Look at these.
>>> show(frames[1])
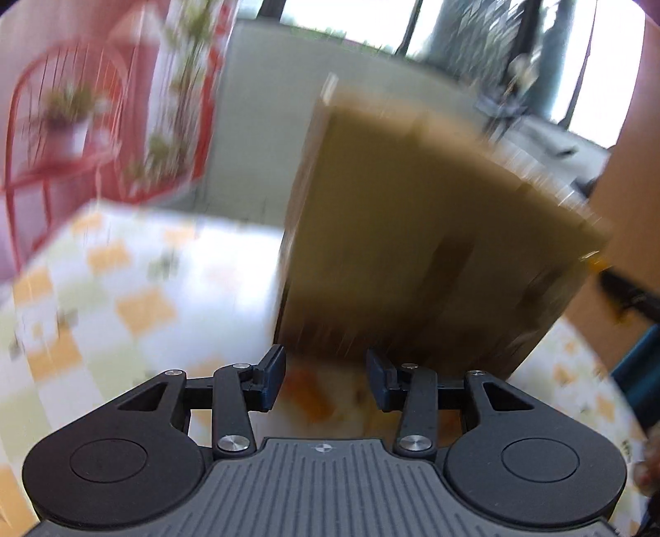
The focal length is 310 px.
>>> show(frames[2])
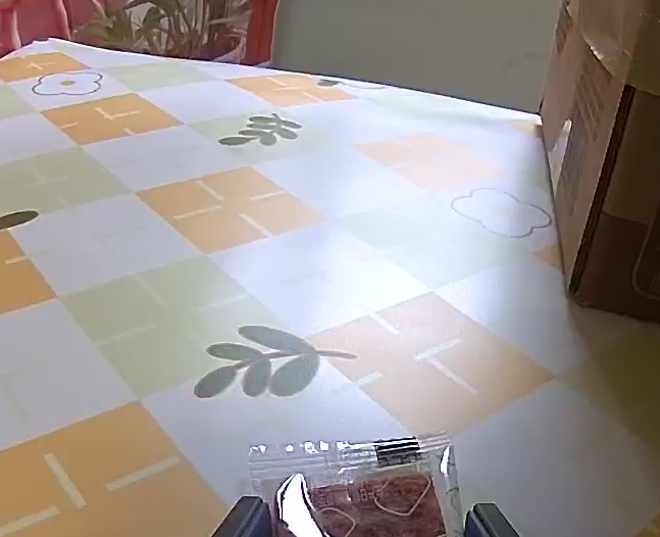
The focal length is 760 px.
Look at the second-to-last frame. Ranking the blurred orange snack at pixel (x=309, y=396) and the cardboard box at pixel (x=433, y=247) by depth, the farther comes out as the blurred orange snack.
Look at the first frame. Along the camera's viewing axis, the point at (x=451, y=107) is 1268 mm out.
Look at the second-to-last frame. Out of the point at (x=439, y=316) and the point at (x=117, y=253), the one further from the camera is the point at (x=117, y=253).
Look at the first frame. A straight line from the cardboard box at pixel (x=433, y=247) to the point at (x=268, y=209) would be 1375 mm long.
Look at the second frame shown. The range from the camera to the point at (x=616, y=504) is 160 mm.
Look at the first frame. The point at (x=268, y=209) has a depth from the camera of 1459 mm.
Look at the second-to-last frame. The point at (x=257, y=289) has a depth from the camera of 304 mm.
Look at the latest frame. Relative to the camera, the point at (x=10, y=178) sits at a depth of 263 mm.
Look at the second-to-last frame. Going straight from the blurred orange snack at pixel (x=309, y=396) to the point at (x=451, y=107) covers 1542 mm.
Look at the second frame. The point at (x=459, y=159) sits 319 mm from the camera.
